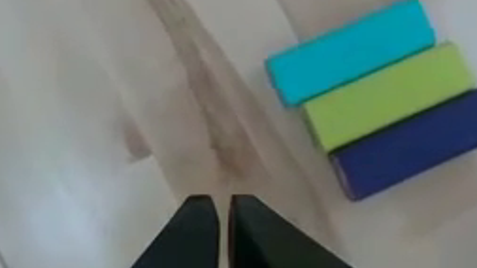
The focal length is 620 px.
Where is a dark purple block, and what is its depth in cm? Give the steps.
Location: (417, 144)
Opposite edges: (406, 120), (428, 168)
Apparent span = sqrt((428 - 406)^2 + (168 - 120)^2) = 53 px
Real span ≈ 2.4 cm
Distance = focal length * real span / apparent span = 620 * 2.4 / 53 = 28.1 cm
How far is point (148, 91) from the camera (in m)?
0.296
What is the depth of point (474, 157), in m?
0.288
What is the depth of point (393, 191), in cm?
28.7
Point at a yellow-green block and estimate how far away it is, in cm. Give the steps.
Location: (430, 78)
Opposite edges: (311, 129), (464, 63)
Apparent span = sqrt((464 - 311)^2 + (129 - 63)^2) = 167 px
Real span ≈ 7.6 cm
Distance = focal length * real span / apparent span = 620 * 7.6 / 167 = 28.2 cm
